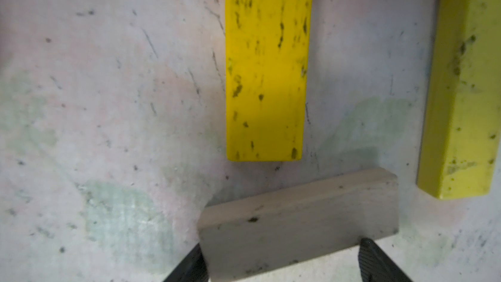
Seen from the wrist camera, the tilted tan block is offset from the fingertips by 0.7 centimeters to the right.
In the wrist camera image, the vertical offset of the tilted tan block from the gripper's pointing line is 1.9 centimeters up.
